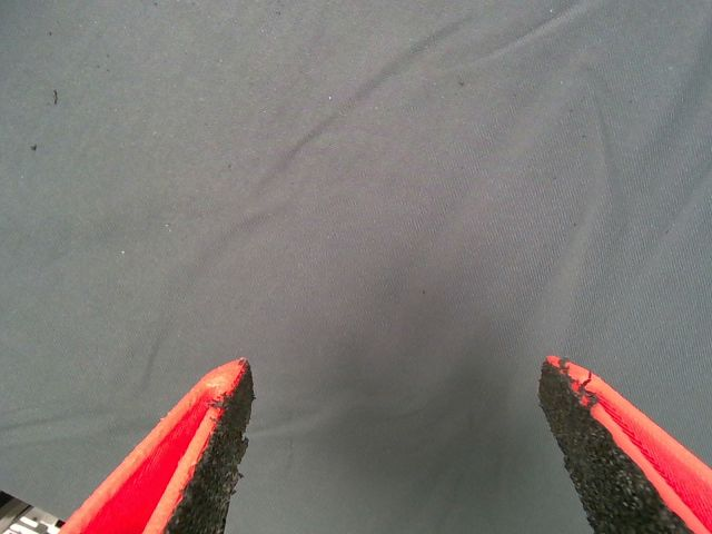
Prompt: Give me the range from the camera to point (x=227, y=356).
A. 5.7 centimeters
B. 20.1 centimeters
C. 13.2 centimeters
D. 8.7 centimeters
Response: B.

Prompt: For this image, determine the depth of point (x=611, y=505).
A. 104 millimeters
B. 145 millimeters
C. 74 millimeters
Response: C.

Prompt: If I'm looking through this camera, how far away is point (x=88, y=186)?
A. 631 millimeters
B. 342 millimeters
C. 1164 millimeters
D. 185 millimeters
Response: D.

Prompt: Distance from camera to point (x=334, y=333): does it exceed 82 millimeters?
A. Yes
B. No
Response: A.

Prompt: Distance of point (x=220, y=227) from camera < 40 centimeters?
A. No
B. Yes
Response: B.

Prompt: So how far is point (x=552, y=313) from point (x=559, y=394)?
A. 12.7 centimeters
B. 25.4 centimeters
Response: A.

